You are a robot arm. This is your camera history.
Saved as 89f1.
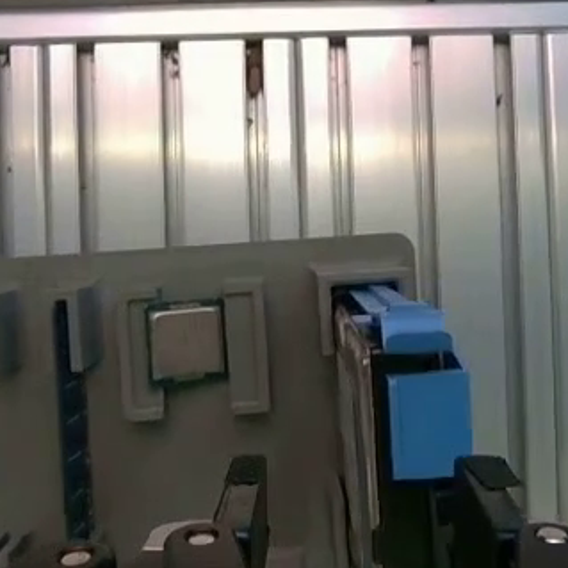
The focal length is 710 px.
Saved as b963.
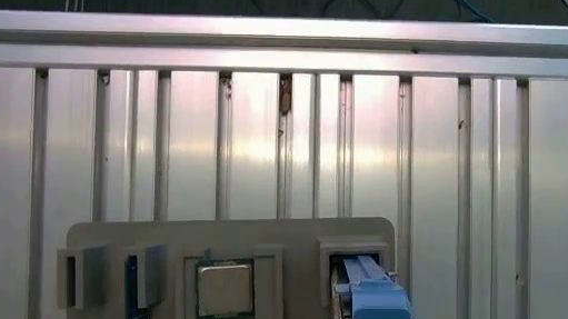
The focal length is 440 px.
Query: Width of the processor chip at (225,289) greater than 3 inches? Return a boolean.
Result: False
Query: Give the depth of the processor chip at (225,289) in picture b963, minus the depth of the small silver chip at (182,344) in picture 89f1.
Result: -1.8 inches.
